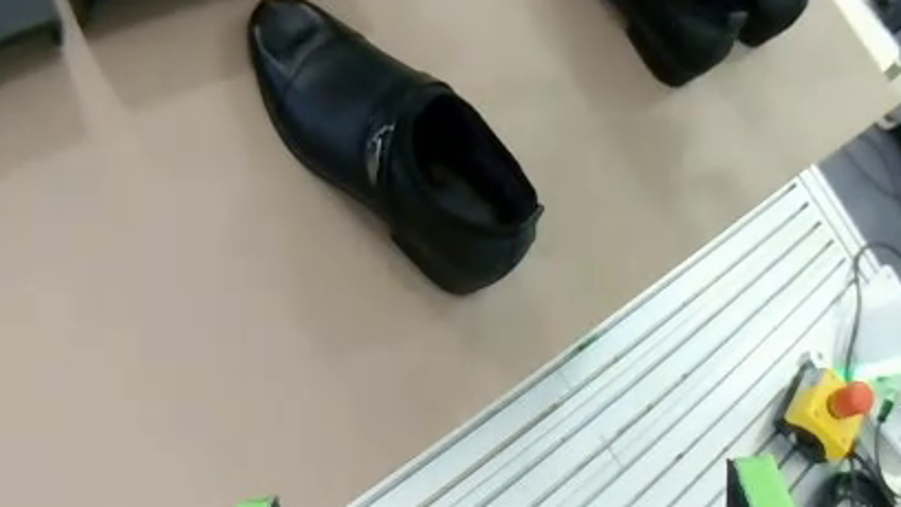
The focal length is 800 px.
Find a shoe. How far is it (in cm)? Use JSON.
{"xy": [384, 131], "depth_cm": 50.8}
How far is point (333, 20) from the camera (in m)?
0.573
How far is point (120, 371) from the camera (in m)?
0.461
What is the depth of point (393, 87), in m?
0.519
